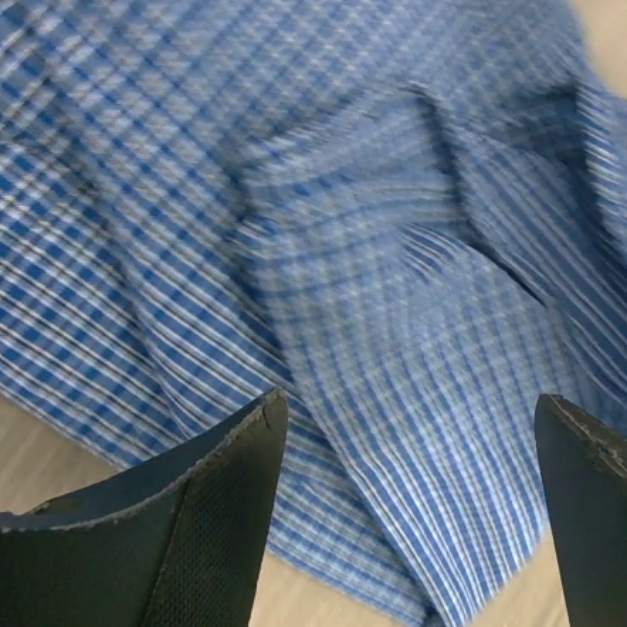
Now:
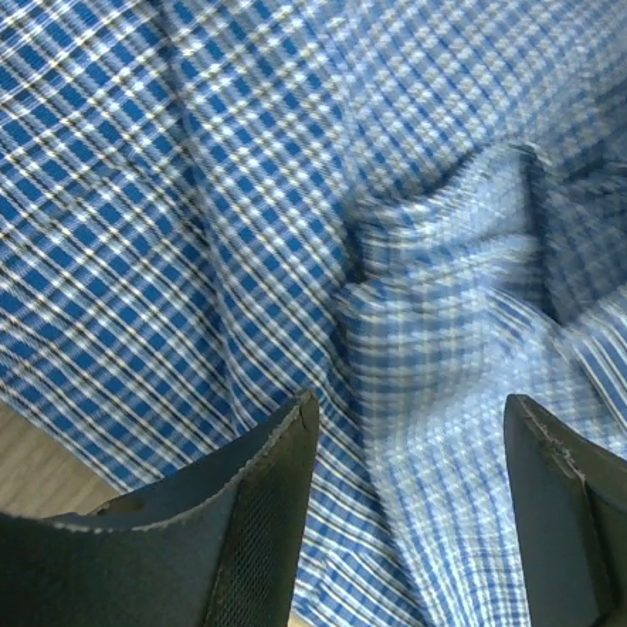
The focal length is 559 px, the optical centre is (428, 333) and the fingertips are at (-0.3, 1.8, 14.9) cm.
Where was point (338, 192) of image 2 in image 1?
[212, 140]
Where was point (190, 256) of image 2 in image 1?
[91, 216]
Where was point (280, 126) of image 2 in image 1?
[141, 87]
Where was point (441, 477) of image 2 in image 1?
[382, 410]
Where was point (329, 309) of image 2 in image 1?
[225, 252]
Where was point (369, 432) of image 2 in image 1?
[294, 367]
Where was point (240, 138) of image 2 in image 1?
[108, 102]
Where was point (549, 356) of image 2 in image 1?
[476, 283]
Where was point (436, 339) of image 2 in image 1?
[335, 269]
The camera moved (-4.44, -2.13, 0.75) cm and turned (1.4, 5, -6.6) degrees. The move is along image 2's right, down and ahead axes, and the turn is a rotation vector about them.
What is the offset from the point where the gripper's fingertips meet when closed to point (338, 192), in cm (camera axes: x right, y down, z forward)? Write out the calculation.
Match in image 1: (212, 140)
Lens distortion: small
Without the rotation = (212, 140) rotated by (-1.4, -5, 6.6) degrees = (180, 121)
Disparity in x = 180 − 338 = -158 px
Pixels from centre = 180 − 428 = -248 px
Depth = (focal length × move right − pixels from centre × move ahead) ÷ disparity = (559 × (-4.44) − (-248) × 0.75) ÷ (-158) = (-2481.96 − (-186)) ÷ (-158) = -2295.96 ÷ (-158) = 14.5 cm
Right of the camera = (x − centre x) × depth ÷ focal length = (338 − 428) × 14.5 ÷ 559 = -2.3 cm
Down from the camera = (y − centre y) × depth ÷ focal length = (192 − 333) × 14.5 ÷ 559 = -3.7 cm
From the fingertips = (right, down, depth) − fingertips = (-2.3, -3.7, 14.5) − (-0.3, 1.8, 14.9) = (-2.0, -5.5, -0.4) cm
Between the fingers? no
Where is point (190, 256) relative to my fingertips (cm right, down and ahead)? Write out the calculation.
Match in image 1: (91, 216)
Lens distortion: small
Without the rotation = (91, 216) rotated by (-1.4, -5, 6.6) degrees = (39, 181)
Disparity in x = 39 − 190 = -151 px
Pixels from centre = 39 − 428 = -389 px
Depth = (focal length × move right − pixels from centre × move ahead) ÷ disparity = (559 × (-4.44) − (-389) × 0.75) ÷ (-151) = (-2481.96 − (-291.75)) ÷ (-151) = -2190.21 ÷ (-151) = 14.5 cm
Right of the camera = (x − centre x) × depth ÷ focal length = (190 − 428) × 14.5 ÷ 559 = -6.2 cm
Down from the camera = (y − centre y) × depth ÷ focal length = (256 − 333) × 14.5 ÷ 559 = -2.0 cm
From the fingertips = (right, down, depth) − fingertips = (-6.2, -2.0, 14.5) − (-0.3, 1.8, 14.9) = (-5.9, -3.8, -0.4) cm
Between the fingers? no
